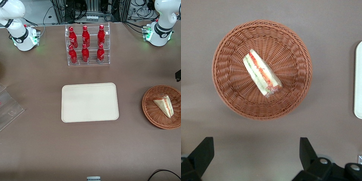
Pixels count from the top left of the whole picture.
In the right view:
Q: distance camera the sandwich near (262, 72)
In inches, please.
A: 15.0
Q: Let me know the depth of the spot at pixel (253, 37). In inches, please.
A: 17.4
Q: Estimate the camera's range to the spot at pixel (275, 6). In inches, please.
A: 16.9
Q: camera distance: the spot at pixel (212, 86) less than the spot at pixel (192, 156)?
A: no
